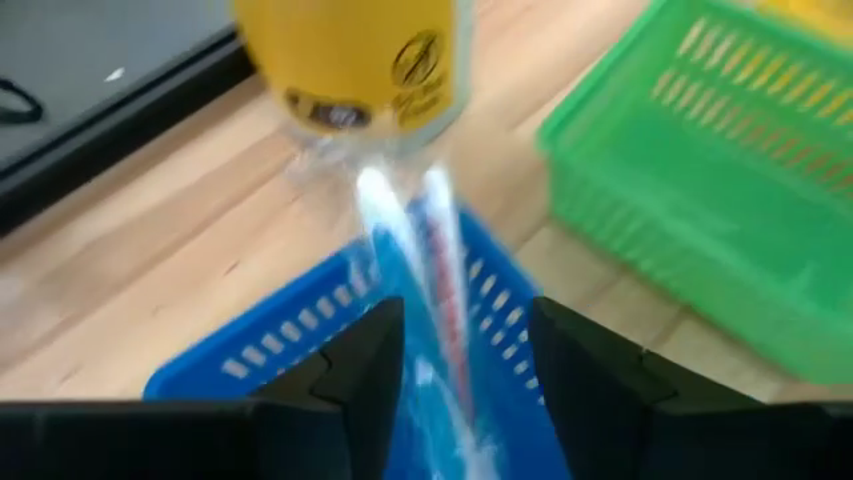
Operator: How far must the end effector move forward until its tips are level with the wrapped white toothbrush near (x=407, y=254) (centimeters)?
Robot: About 2.5 cm
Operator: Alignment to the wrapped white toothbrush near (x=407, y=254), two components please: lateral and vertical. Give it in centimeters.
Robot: Left 1.7 cm and up 0.8 cm
